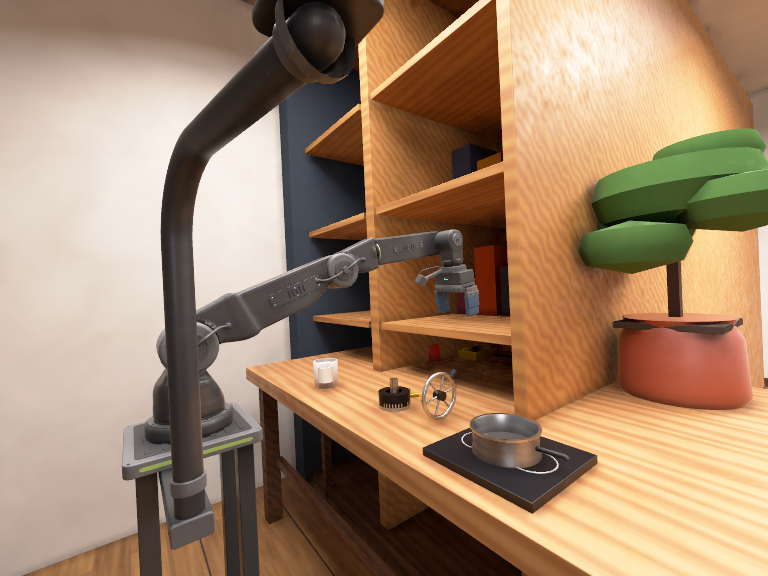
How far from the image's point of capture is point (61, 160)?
1545 millimetres

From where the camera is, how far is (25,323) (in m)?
1.466

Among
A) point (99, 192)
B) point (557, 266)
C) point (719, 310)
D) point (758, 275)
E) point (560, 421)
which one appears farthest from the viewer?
point (758, 275)

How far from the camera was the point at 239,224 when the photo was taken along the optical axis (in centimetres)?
198.8

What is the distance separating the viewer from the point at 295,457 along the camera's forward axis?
215.1cm

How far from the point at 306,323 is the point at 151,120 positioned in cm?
131.2

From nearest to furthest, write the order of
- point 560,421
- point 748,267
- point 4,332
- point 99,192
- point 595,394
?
1. point 560,421
2. point 595,394
3. point 4,332
4. point 99,192
5. point 748,267

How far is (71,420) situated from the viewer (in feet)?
5.067

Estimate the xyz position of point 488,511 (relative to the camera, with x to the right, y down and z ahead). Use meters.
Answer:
(0.172, 0.367, 0.568)

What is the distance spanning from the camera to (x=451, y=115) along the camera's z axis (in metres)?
1.676

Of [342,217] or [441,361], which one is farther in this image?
[342,217]

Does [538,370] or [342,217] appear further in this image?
[342,217]

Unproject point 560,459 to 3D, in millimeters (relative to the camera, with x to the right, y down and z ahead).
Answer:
(350, 340, 686)

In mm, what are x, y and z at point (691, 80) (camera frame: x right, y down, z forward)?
(1726, -1165, 1939)

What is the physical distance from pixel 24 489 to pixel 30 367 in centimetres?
50.9

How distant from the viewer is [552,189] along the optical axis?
1008 millimetres

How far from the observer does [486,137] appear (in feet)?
6.399

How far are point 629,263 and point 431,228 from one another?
0.920m

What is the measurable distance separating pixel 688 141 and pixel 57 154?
8.002 ft

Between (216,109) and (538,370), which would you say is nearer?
(216,109)

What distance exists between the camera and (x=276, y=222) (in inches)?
83.29

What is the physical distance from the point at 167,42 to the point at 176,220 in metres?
2.061

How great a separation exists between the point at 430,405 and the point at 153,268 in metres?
1.535
